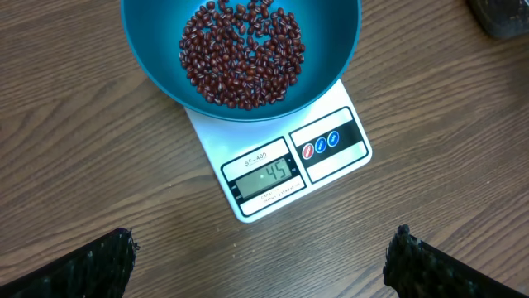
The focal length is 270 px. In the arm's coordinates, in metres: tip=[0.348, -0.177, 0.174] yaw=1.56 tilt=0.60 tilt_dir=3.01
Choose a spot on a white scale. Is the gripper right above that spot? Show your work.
White scale: pixel (279, 156)
Spot straight below the gripper: (249, 208)
Error right in the image ~ 0.028 m
Error up in the image ~ 0.049 m
Image right, in the arm's axes = (cos(yaw), sin(yaw)) = (cos(1.56), sin(1.56)) = (0.011, 1.000)
Image up, in the arm's axes = (-sin(yaw), cos(yaw)) = (-1.000, 0.011)
Move = error right * image right + error up * image up = 0.028 * (0.011, 1.000) + 0.049 * (-1.000, 0.011) = (-0.049, 0.029) m
Target = tip + move = (0.348, -0.177) + (-0.049, 0.029) = (0.299, -0.148) m
Distance to move = sqrt((-0.049)**2 + 0.029**2) = 0.057 m
Lined up (within 0.02 m)? 0.057 >= 0.02, so no
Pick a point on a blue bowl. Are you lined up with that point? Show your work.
Blue bowl: pixel (154, 17)
Spot straight below the gripper: (249, 208)
Error right in the image ~ -0.081 m
Error up in the image ~ 0.153 m
Image right, in the arm's axes = (cos(yaw), sin(yaw)) = (cos(1.56), sin(1.56)) = (0.011, 1.000)
Image up, in the arm's axes = (-sin(yaw), cos(yaw)) = (-1.000, 0.011)
Move = error right * image right + error up * image up = -0.081 * (0.011, 1.000) + 0.153 * (-1.000, 0.011) = (-0.154, -0.079) m
Target = tip + move = (0.348, -0.177) + (-0.154, -0.079) = (0.194, -0.256) m
Distance to move = sqrt((-0.154)**2 + (-0.079)**2) = 0.173 m
Lined up (within 0.02 m)? 0.173 >= 0.02, so no
